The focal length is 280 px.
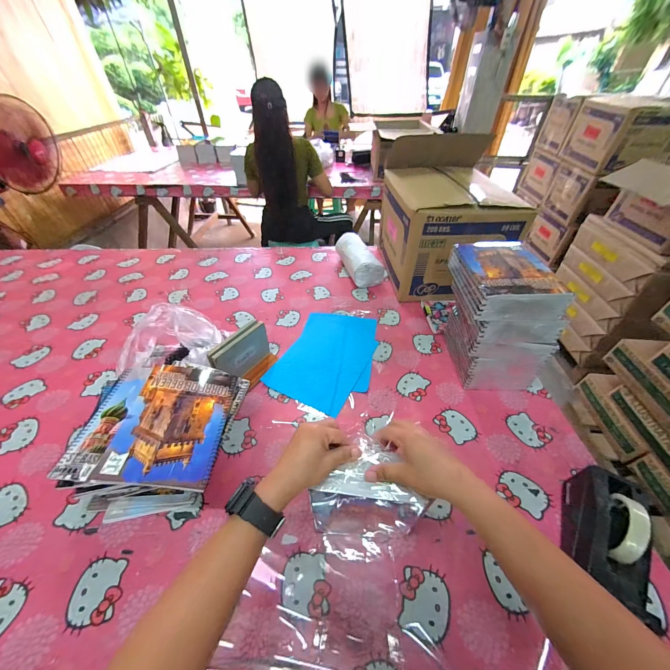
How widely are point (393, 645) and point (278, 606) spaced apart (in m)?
0.17

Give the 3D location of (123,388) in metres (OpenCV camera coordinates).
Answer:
(-0.375, 0.094, 0.498)

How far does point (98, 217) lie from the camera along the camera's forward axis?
6.996 ft

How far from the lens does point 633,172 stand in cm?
134.4

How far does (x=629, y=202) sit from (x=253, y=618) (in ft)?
6.89

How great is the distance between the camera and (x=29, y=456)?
0.58 m

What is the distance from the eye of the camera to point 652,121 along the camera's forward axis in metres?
1.46

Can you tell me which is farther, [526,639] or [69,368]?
[69,368]

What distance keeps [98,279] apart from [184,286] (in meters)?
0.34

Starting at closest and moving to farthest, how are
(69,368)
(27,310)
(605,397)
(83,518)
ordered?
(83,518), (69,368), (27,310), (605,397)

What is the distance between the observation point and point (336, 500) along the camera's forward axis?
0.51 metres

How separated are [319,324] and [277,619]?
0.64 metres

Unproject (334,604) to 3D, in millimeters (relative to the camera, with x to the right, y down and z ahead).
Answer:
(-1, 401, 419)

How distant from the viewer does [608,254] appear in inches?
58.29

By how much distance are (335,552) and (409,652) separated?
0.485 feet

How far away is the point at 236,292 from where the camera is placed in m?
0.99

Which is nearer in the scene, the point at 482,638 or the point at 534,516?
the point at 482,638

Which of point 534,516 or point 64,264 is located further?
point 64,264

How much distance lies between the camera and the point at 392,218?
37.17 inches

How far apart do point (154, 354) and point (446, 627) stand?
0.82 metres

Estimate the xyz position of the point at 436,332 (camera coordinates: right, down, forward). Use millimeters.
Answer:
(300, -8, 828)

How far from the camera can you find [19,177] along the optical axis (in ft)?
5.13

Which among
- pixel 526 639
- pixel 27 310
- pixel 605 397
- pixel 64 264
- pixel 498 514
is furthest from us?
pixel 605 397
